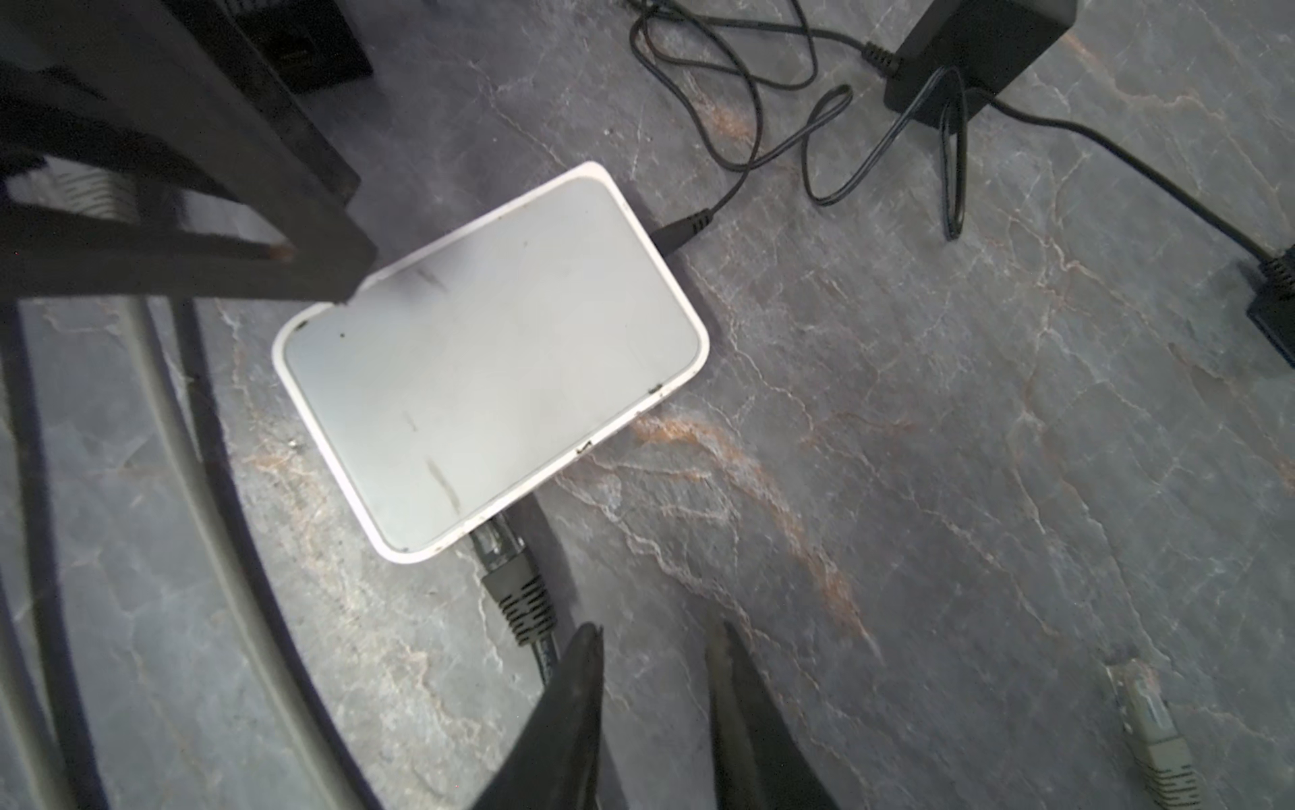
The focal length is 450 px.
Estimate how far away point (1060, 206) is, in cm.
19.4
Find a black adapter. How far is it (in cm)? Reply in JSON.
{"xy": [981, 50], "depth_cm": 15.7}
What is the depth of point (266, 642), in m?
0.12
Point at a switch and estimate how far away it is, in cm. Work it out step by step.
Position in the image: (490, 357)
Edges: (325, 458), (665, 266)
Size in pixels = sqrt((665 - 325)^2 + (458 - 266)^2) = 390 px
Actual size: about 10.3 cm
Depth = focal length * actual size / size in pixels = 450 * 10.3 / 390 = 11.9 cm
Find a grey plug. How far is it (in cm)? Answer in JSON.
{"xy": [510, 583], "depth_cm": 12.9}
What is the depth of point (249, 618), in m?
0.12
